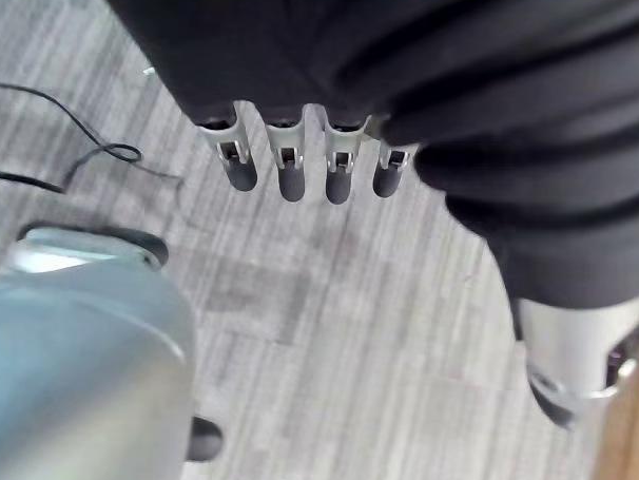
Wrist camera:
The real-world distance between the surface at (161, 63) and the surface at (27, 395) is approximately 15cm.
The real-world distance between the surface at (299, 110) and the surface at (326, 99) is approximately 3cm.
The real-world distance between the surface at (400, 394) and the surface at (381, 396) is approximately 4cm.
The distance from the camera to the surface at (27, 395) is 14cm.
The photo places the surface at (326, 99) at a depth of 8cm.
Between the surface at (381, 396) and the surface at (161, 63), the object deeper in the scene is the surface at (381, 396).
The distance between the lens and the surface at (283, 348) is 60cm.
